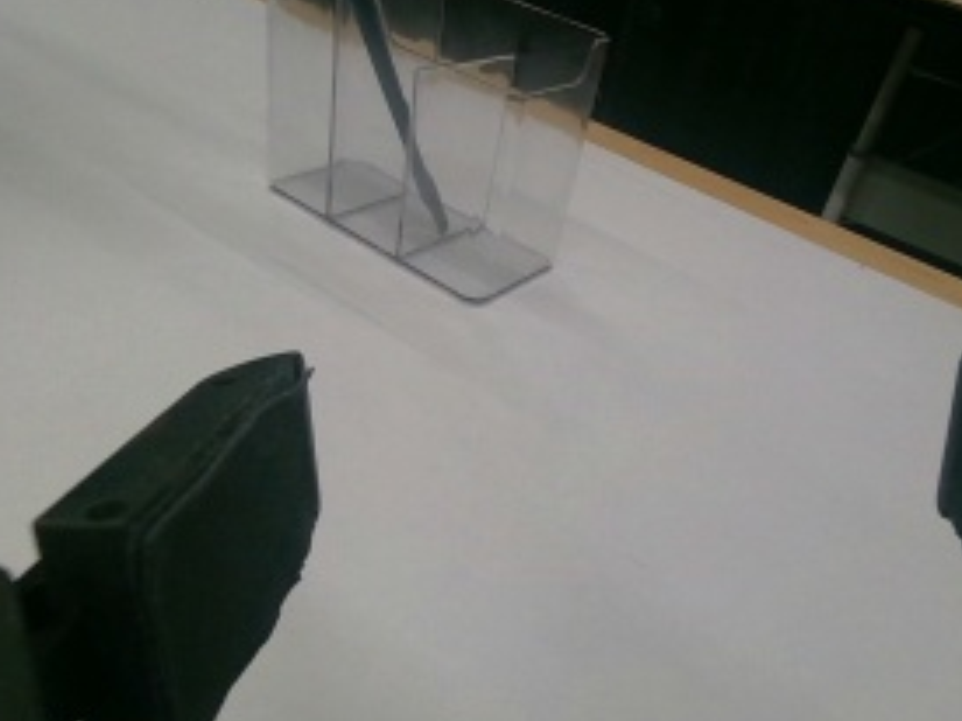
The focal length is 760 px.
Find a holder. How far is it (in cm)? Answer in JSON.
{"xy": [432, 75], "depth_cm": 26.3}
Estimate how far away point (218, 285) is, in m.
0.277
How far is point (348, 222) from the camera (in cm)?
32.2
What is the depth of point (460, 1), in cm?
31.8
